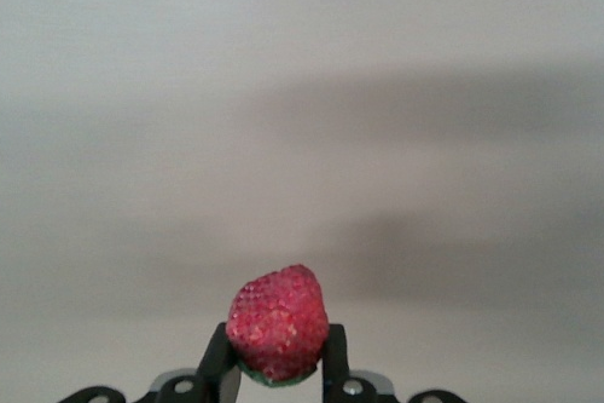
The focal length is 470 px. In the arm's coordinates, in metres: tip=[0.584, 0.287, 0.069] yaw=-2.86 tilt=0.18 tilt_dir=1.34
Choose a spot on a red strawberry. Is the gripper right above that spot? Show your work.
Red strawberry: pixel (277, 323)
Spot straight below the gripper: (303, 261)
Gap right in the picture ≈ 0.001 m
Gap up in the picture ≈ 0.023 m, ignoring height (the point only appears below the landing spot because of the viewpoint)
Picture right, in the arm's axes = (cos(yaw), sin(yaw)) = (cos(-2.86), sin(-2.86)) = (-0.961, -0.278)
Picture up, in the arm's axes = (-sin(yaw), cos(yaw)) = (0.278, -0.961)
Move = gap right × picture right + gap up × picture up = 0.001 × (-0.961, -0.278) + 0.023 × (0.278, -0.961) = (0.005, -0.022) m
New position = tip + move = (0.584, 0.287) + (0.005, -0.022) = (0.589, 0.265) m
Distance to move = √(0.005² + (-0.022)²) = 0.023 m
Lined up (within 0.02 m)? 0.023 ≥ 0.02, so no
